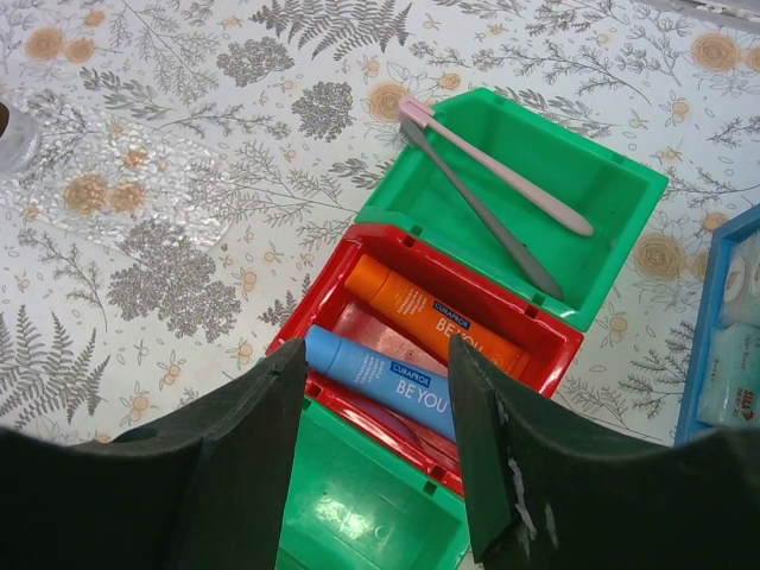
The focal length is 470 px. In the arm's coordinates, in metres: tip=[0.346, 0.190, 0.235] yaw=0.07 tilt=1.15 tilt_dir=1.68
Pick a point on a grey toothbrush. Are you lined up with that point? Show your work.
Grey toothbrush: at (529, 264)
Going straight down, the gripper lands at: (400, 388)
Gap right in the picture ≈ 0.098 m
Gap up in the picture ≈ 0.093 m
Picture right, in the arm's axes = (cos(yaw), sin(yaw)) = (cos(0.07), sin(0.07)) = (0.998, 0.070)
Picture up, in the arm's axes = (-sin(yaw), cos(yaw)) = (-0.070, 0.998)
Move = gap right × picture right + gap up × picture up = 0.098 × (0.998, 0.070) + 0.093 × (-0.070, 0.998) = (0.091, 0.100) m
Goal = tip + move = (0.346, 0.190) + (0.091, 0.100) = (0.437, 0.290) m
Distance to move = √(0.091² + 0.100²) = 0.135 m
Lined up (within 0.02 m)? 0.135 ≥ 0.02, so no
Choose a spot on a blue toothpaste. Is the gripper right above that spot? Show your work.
Blue toothpaste: at (410, 391)
Going straight down, the gripper lands at: (400, 388)
Gap right in the picture ≈ 0.007 m
Gap up in the picture ≈ -0.001 m
Picture right, in the arm's axes = (cos(yaw), sin(yaw)) = (cos(0.07), sin(0.07)) = (0.998, 0.070)
Picture up, in the arm's axes = (-sin(yaw), cos(yaw)) = (-0.070, 0.998)
Move = gap right × picture right + gap up × picture up = 0.007 × (0.998, 0.070) + (-0.001) × (-0.070, 0.998) = (0.007, -0.001) m
Goal = tip + move = (0.346, 0.190) + (0.007, -0.001) = (0.353, 0.189) m
Distance to move = √(0.007² + (-0.001)²) = 0.007 m
Lined up (within 0.02 m)? 0.007 < 0.02, so yes
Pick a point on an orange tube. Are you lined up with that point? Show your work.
Orange tube: at (429, 320)
Going straight down, the gripper lands at: (400, 388)
Gap right in the picture ≈ 0.021 m
Gap up in the picture ≈ 0.047 m
Picture right, in the arm's axes = (cos(yaw), sin(yaw)) = (cos(0.07), sin(0.07)) = (0.998, 0.070)
Picture up, in the arm's axes = (-sin(yaw), cos(yaw)) = (-0.070, 0.998)
Move = gap right × picture right + gap up × picture up = 0.021 × (0.998, 0.070) + 0.047 × (-0.070, 0.998) = (0.018, 0.048) m
Goal = tip + move = (0.346, 0.190) + (0.018, 0.048) = (0.364, 0.238) m
Distance to move = √(0.018² + 0.048²) = 0.051 m
Lined up (within 0.02 m)? 0.051 ≥ 0.02, so no
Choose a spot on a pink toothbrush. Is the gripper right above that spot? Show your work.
Pink toothbrush: at (418, 112)
Going straight down, the gripper lands at: (400, 388)
Gap right in the picture ≈ 0.017 m
Gap up in the picture ≈ 0.203 m
Picture right, in the arm's axes = (cos(yaw), sin(yaw)) = (cos(0.07), sin(0.07)) = (0.998, 0.070)
Picture up, in the arm's axes = (-sin(yaw), cos(yaw)) = (-0.070, 0.998)
Move = gap right × picture right + gap up × picture up = 0.017 × (0.998, 0.070) + 0.203 × (-0.070, 0.998) = (0.003, 0.204) m
Goal = tip + move = (0.346, 0.190) + (0.003, 0.204) = (0.349, 0.394) m
Distance to move = √(0.003² + 0.204²) = 0.204 m
Lined up (within 0.02 m)? 0.204 ≥ 0.02, so no
